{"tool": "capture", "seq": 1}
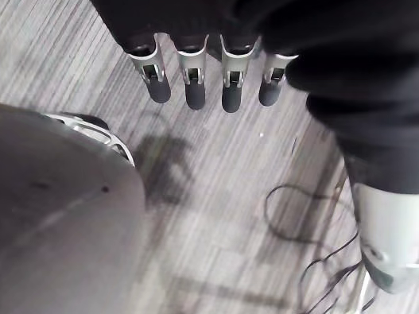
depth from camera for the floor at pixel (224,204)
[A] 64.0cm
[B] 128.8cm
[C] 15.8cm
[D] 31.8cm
[A] 64.0cm
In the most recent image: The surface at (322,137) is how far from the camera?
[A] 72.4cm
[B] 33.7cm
[A] 72.4cm
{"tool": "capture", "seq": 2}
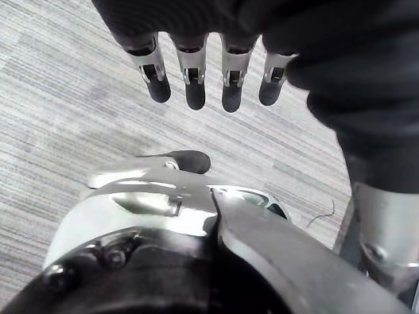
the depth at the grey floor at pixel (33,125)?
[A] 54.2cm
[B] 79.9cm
[A] 54.2cm
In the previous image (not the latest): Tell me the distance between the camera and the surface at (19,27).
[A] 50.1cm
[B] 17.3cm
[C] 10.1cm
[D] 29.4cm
[A] 50.1cm
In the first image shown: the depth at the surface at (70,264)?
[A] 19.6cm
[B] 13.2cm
[B] 13.2cm
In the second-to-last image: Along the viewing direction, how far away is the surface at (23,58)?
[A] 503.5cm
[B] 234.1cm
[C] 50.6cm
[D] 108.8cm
[C] 50.6cm
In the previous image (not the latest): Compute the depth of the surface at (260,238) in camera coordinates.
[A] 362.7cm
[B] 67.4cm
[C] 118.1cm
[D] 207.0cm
[B] 67.4cm
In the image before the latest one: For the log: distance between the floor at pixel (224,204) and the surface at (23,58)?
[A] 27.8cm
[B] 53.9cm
[B] 53.9cm
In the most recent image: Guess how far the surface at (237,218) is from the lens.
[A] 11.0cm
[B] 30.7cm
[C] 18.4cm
[A] 11.0cm
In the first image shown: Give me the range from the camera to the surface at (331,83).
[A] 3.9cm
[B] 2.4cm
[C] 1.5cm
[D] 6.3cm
[D] 6.3cm
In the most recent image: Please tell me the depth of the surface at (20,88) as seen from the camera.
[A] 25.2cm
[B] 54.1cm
[B] 54.1cm
